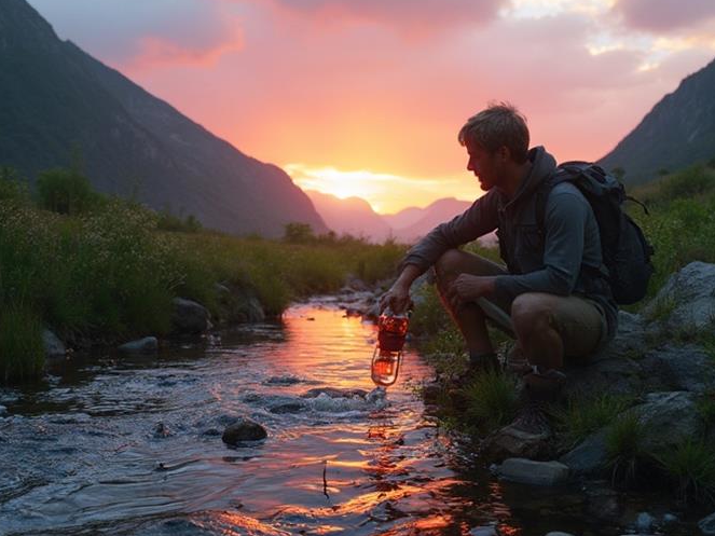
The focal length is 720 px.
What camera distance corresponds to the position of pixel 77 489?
455 centimetres

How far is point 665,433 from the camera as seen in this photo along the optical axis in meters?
4.65

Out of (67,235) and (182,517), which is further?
(67,235)

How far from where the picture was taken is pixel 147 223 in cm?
1320

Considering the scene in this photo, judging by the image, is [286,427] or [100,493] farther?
[286,427]

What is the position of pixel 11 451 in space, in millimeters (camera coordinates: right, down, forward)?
(-2540, 1346, 5283)

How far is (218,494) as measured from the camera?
14.9 feet

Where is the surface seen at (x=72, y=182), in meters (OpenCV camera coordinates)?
(-13.46, -4.02, 34.23)

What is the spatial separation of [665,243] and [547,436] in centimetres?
560

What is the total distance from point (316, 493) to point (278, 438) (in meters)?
1.44

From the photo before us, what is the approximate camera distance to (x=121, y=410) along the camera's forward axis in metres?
6.82

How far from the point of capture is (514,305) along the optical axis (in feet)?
16.8

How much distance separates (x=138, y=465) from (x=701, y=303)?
5.13 m

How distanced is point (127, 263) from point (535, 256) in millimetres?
8512

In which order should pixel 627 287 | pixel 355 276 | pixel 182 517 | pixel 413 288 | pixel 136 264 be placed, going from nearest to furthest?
pixel 182 517, pixel 627 287, pixel 136 264, pixel 413 288, pixel 355 276

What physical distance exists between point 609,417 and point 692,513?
993mm

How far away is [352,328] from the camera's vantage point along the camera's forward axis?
48.8 feet

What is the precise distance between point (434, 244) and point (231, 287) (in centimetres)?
1139

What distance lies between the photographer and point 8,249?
977 centimetres

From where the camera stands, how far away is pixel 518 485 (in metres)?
4.74

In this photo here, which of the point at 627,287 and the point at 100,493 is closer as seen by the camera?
the point at 100,493

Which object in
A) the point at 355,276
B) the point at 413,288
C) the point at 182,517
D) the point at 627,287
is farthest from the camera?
the point at 355,276

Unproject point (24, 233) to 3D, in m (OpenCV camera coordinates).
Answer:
(-4.65, -0.48, 10.09)
